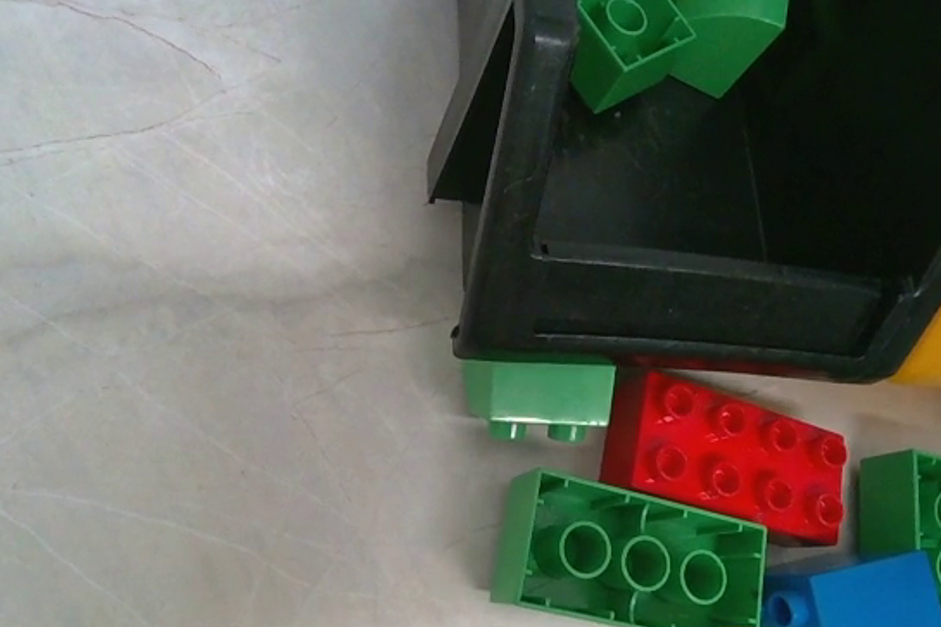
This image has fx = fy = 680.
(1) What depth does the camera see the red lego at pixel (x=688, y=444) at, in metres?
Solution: 0.174 metres.
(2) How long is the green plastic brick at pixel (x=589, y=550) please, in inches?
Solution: 2.6 inches.
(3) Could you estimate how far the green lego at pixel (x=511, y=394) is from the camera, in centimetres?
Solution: 15.8 centimetres.
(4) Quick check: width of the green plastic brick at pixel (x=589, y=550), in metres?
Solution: 0.032 metres.
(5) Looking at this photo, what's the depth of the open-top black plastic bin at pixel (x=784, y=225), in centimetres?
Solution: 20.6 centimetres.
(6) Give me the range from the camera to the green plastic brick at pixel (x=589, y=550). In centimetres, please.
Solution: 16.2 centimetres.
